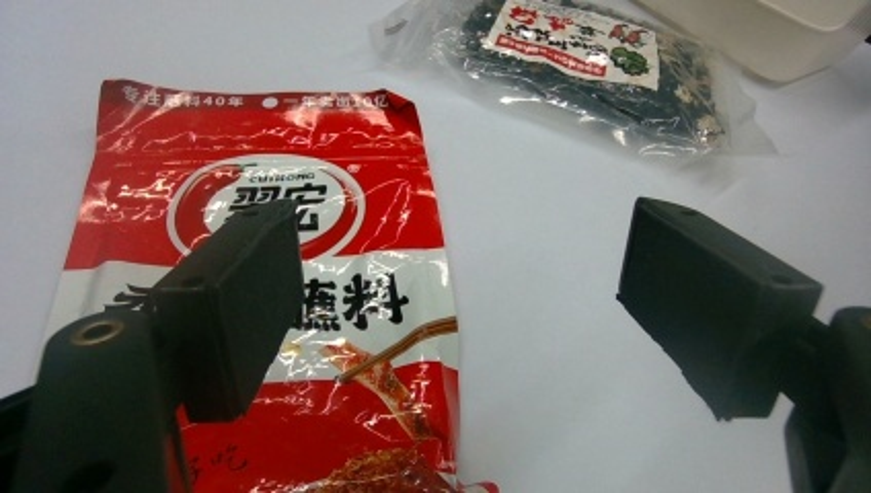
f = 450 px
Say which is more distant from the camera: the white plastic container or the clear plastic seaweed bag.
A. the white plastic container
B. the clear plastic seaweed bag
A. the white plastic container
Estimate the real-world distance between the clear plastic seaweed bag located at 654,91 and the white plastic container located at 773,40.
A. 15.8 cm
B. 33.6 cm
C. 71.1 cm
A. 15.8 cm
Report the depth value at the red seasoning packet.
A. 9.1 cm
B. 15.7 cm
B. 15.7 cm
